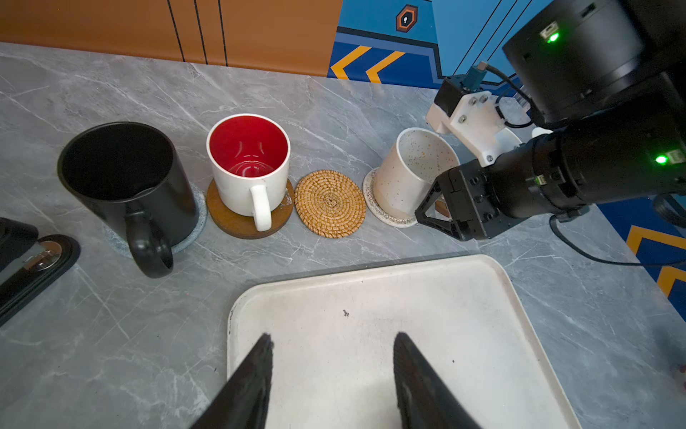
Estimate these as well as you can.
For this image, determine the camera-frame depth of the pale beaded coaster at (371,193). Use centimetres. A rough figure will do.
37 cm

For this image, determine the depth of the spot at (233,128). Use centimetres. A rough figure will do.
27 cm

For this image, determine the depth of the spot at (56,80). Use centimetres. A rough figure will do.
34 cm

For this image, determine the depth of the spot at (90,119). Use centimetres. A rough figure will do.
32 cm

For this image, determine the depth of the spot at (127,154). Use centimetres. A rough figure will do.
24 cm

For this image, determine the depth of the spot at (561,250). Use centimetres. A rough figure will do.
43 cm

